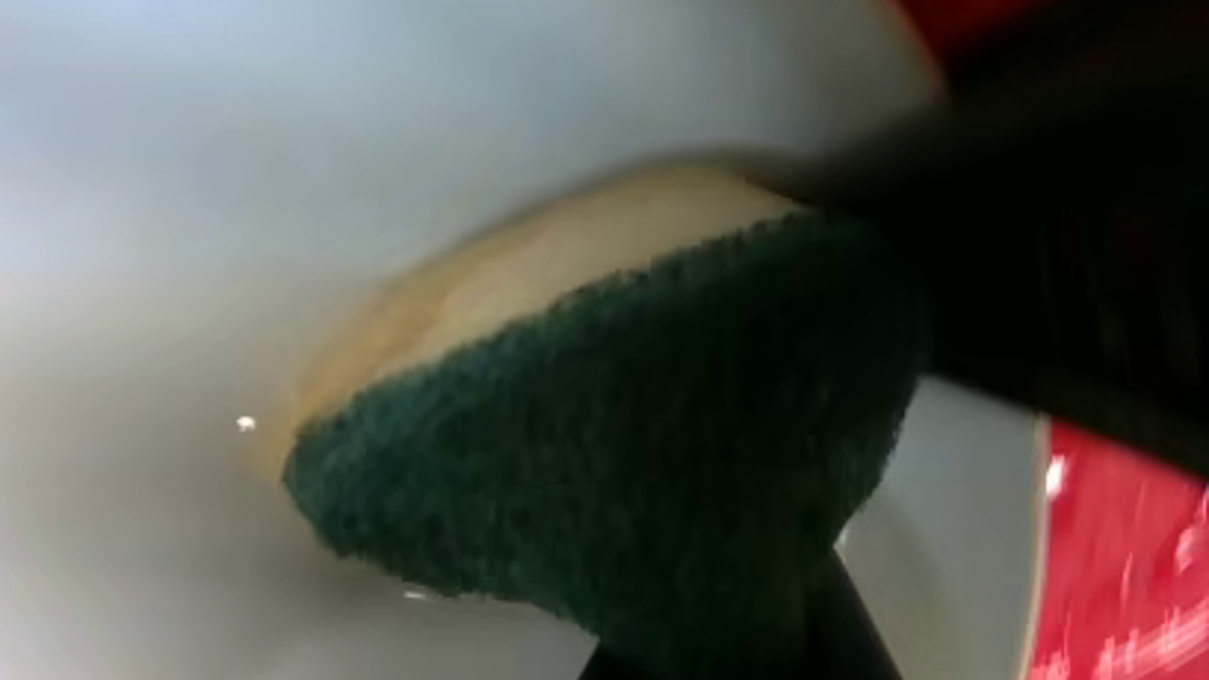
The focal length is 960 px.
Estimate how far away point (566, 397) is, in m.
0.071
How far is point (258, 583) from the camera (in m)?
0.080
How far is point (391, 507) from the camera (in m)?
0.071
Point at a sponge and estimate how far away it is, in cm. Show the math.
Pixel: (589, 433)
Opposite edges: (385, 301), (864, 496)
Apparent size = √((864 − 385)² + (496 − 301)²) = 517 px
True size ≈ 4.0 cm
Distance = focal length × true size ÷ apparent size = 960 × 4.0 ÷ 517 = 7.4 cm
